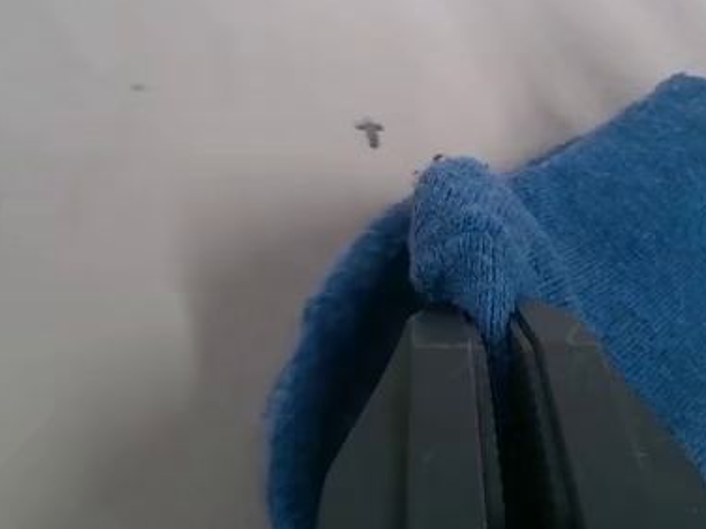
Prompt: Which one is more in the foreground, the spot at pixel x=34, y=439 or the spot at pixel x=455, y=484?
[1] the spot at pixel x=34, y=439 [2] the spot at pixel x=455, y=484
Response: [2] the spot at pixel x=455, y=484

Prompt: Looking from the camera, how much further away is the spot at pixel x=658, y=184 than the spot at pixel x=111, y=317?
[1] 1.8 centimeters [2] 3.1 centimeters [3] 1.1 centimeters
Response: [2] 3.1 centimeters

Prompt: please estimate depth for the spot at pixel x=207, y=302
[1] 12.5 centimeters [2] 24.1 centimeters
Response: [1] 12.5 centimeters

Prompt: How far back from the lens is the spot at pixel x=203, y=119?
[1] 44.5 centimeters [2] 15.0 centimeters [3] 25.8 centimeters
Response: [2] 15.0 centimeters

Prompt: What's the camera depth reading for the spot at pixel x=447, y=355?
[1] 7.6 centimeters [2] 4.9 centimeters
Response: [1] 7.6 centimeters

